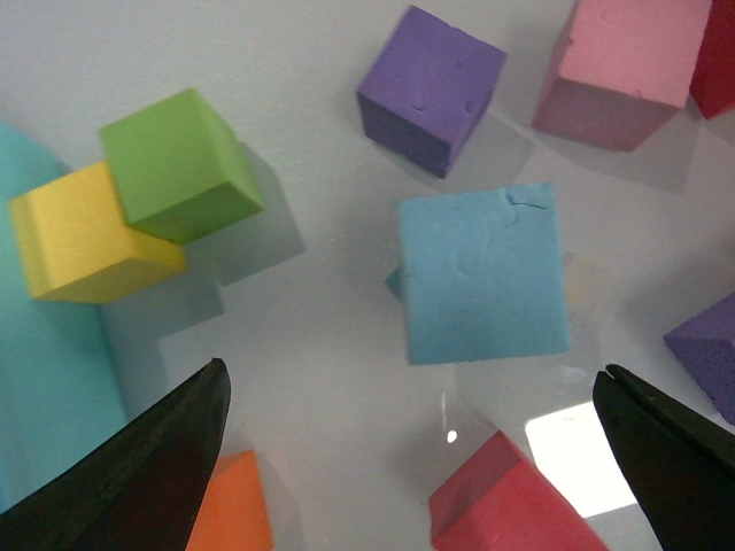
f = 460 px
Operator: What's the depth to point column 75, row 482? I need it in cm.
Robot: 6.5
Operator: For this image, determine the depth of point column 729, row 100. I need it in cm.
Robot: 26.4
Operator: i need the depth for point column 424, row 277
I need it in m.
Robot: 0.171
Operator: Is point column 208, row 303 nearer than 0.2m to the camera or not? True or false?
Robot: False
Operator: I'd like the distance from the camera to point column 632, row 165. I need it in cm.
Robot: 28.8
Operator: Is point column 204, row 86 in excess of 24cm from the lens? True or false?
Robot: True
